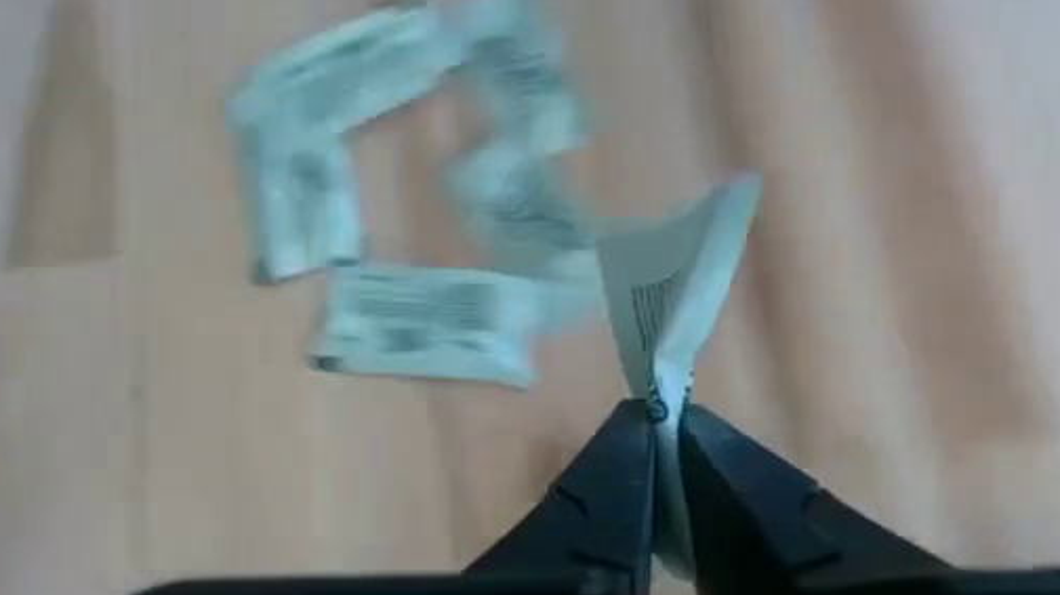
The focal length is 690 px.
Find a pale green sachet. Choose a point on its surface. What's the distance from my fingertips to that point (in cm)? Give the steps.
Where the fingertips would meet: at (674, 426), depth ≈ 10.9 cm
Pale green sachet: at (419, 320), depth ≈ 19.3 cm
Ahead = object depth − fingertip depth = 19.3 − 10.9 = 8.4 cm
Right of the fingertips ≈ -6.4 cm
Down from the fingertips ≈ -1.5 cm
Distance = √(ahead² + right² + down²) = √(8.4² + (-6.4)² + (-1.5)²) = 10.7 cm
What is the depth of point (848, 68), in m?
0.226
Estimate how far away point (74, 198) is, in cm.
19.5
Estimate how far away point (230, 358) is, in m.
0.189
